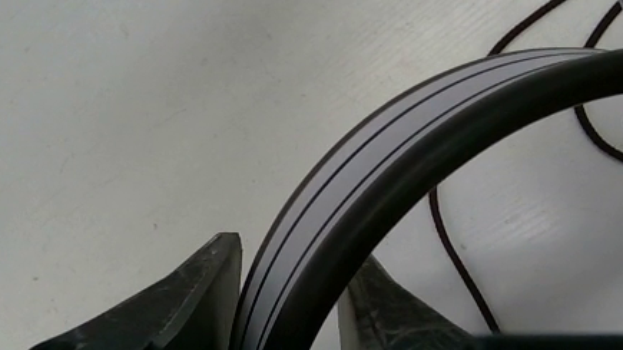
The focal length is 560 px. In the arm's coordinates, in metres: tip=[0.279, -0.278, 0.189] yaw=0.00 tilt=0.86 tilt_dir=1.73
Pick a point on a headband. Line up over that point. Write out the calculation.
Headband: pixel (431, 138)
Spot straight below the gripper: (285, 249)
Offset right in the image ≈ 0.036 m
Offset up in the image ≈ 0.027 m
Image right, in the arm's axes = (cos(yaw), sin(yaw)) = (cos(0.00), sin(0.00)) = (1.000, 0.000)
Image up, in the arm's axes = (-sin(yaw), cos(yaw)) = (0.000, 1.000)
Move = offset right × image right + offset up × image up = 0.036 × (1.000, 0.000) + 0.027 × (0.000, 1.000) = (0.036, 0.027) m
Target = tip + move = (0.279, -0.278) + (0.036, 0.027) = (0.315, -0.251) m
Length of the move = √(0.036² + 0.027²) = 0.045 m
Already lined up (within 0.02 m)? 0.045 ≥ 0.02, so no
